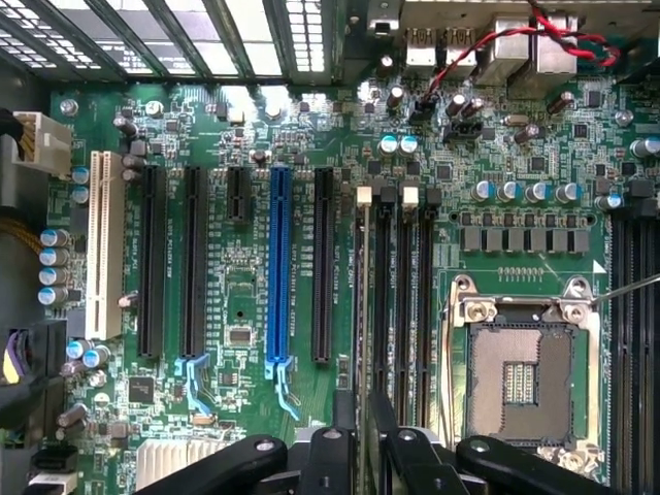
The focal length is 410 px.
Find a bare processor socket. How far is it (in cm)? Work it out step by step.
Pixel: (522, 376)
Opposite edges: (469, 381), (571, 385)
Size in pixels = √((571 − 469)² + (385 − 381)²) = 102 px
True size ≈ 5.0 cm
Depth = focal length × true size / size in pixels = 410 × 5.0 / 102 = 20.1 cm
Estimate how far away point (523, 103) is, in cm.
20.0
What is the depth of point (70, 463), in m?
0.19
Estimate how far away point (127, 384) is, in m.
0.20
